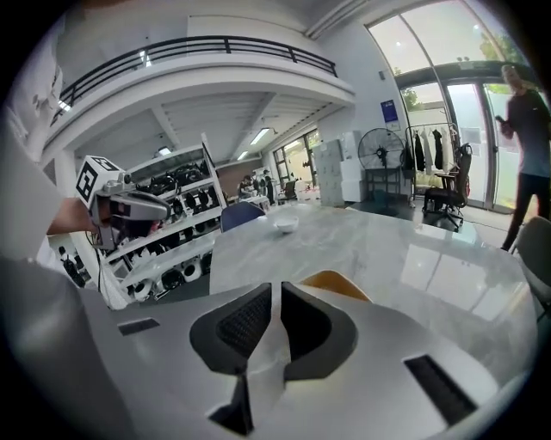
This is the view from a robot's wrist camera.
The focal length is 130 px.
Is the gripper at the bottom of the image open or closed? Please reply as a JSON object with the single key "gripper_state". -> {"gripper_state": "open"}
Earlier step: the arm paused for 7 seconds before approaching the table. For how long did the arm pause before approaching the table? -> 7 seconds
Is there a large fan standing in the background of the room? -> Yes, a large fan stands in the background.
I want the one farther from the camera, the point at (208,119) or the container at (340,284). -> the point at (208,119)
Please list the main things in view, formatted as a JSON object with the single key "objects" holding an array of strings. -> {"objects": ["gripper", "table", "bowl", "chairs", "fan", "clothes rack", "shelves", "person", "glass doors", "balcony railing"]}
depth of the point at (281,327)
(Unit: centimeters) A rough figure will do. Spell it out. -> twenty centimetres
